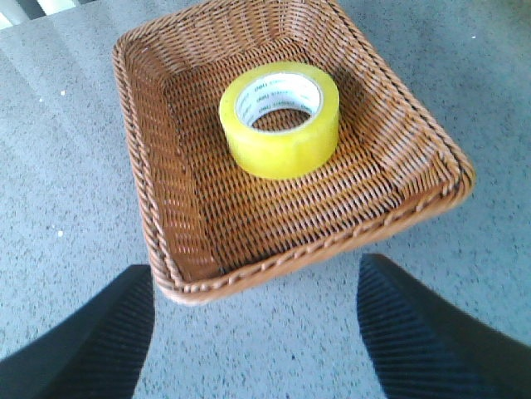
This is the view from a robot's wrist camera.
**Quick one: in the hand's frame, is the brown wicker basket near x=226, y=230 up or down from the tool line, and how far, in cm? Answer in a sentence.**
The TCP, moving up or down in the tool frame to center on the brown wicker basket near x=226, y=230, needs to go 9.0 cm down.

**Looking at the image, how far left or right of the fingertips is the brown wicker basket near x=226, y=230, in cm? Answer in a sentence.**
Taken left-right from the claw, the brown wicker basket is located 3.1 cm to the left.

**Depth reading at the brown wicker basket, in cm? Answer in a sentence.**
From where the picture was taken, the brown wicker basket is about 35.3 cm away.

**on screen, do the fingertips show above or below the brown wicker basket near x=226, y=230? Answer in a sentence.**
In the picture, the fingertips are below the brown wicker basket near x=226, y=230.

